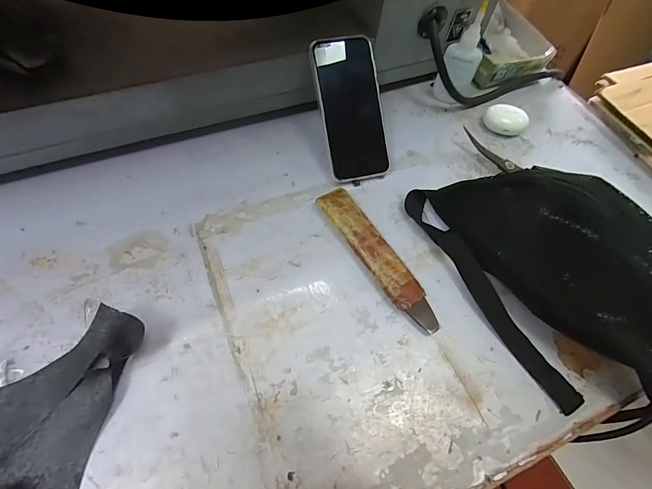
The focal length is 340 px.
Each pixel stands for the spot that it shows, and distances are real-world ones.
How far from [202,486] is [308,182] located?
32.0 cm

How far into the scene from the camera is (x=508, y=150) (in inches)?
18.59

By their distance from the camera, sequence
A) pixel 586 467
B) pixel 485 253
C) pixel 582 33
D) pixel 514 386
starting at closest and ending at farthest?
1. pixel 514 386
2. pixel 485 253
3. pixel 586 467
4. pixel 582 33

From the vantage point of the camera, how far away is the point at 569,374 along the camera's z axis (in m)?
0.329

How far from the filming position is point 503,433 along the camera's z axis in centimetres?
30.3

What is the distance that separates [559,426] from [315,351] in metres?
0.229

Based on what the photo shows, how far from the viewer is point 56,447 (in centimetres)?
27.9

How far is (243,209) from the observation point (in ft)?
1.317

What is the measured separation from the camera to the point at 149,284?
1.151 feet

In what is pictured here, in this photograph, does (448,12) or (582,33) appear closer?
(448,12)

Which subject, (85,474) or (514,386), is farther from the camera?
(514,386)

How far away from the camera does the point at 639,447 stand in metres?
0.703

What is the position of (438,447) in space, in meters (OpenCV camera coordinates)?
(0.096, 0.174, 0.294)

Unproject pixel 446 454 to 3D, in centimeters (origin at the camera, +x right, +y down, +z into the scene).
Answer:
(10.2, 17.9, 29.2)

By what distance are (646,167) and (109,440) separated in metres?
0.696

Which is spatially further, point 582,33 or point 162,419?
point 582,33

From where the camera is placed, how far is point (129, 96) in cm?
36.2

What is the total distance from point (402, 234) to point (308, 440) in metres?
0.233

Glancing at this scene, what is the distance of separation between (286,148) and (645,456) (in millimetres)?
930

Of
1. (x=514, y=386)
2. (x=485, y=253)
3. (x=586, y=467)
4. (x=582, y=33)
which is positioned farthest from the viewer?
(x=582, y=33)

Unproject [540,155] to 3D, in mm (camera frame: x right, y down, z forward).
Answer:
(297, -123, 476)

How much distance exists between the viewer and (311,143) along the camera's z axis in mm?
450

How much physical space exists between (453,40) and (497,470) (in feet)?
1.660
